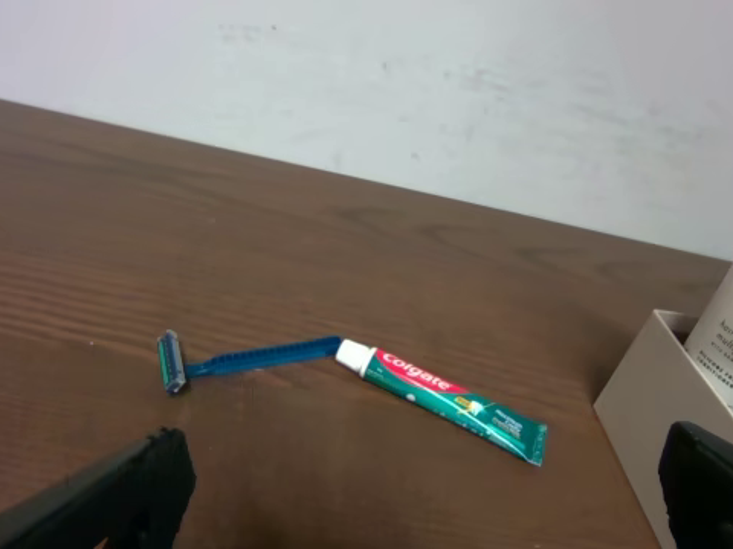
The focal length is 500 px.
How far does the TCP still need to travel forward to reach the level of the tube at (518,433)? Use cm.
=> 16.7 cm
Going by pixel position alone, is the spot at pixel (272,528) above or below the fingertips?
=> Below
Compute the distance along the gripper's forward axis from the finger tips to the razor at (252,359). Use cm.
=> 19.2 cm
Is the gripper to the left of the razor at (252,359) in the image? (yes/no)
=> No
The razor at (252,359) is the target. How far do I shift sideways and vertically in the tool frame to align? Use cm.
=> Left: 10.4 cm, then down: 11.6 cm
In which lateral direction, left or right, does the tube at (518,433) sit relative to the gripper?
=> Right
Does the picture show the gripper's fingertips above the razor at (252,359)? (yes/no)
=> No
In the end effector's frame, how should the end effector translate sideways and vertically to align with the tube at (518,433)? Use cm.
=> Right: 6.6 cm, then down: 15.6 cm
